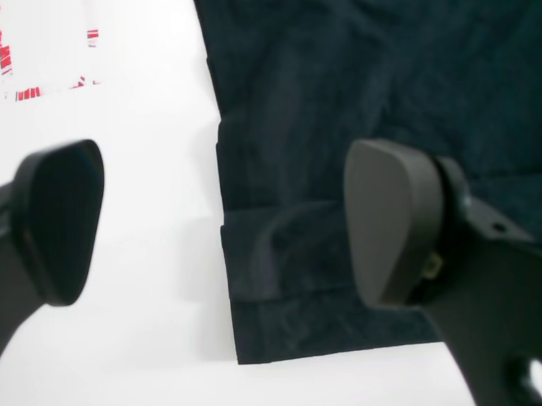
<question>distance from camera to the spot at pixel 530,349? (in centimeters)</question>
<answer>6.6 cm</answer>
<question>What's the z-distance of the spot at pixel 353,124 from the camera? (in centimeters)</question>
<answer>26.4 cm</answer>
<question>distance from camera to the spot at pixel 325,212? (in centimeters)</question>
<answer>25.7 cm</answer>
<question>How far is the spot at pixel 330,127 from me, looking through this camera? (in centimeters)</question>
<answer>26.4 cm</answer>
